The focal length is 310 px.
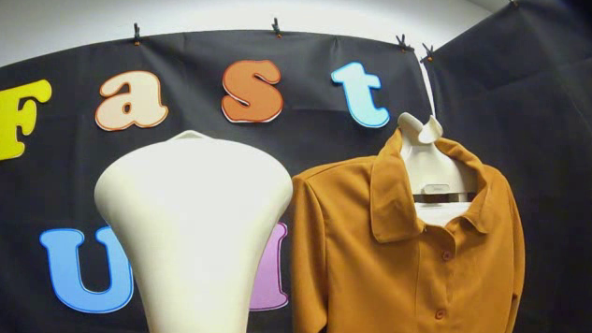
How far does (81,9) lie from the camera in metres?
0.904

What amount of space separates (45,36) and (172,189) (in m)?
1.333

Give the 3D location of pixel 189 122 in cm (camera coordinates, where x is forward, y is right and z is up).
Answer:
(87.7, -31.2, 16.0)

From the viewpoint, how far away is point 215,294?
100mm

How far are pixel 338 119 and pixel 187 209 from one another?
94.3 cm

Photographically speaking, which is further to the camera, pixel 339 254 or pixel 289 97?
pixel 289 97

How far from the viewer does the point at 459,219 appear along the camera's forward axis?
382 millimetres

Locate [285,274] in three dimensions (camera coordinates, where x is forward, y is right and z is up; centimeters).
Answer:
(83.2, -1.8, -35.1)

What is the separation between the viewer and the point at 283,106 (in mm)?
965

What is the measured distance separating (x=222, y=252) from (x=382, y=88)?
1127 millimetres

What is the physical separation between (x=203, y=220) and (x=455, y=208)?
1.316ft

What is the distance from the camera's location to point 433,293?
366mm

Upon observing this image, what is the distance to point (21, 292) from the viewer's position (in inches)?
23.32

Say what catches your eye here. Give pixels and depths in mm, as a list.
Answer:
- steamer (194, 236): 103 mm

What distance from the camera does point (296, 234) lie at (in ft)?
1.253

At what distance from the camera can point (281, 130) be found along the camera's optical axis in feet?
3.099

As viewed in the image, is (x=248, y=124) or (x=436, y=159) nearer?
(x=436, y=159)

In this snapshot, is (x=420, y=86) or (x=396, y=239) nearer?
(x=396, y=239)
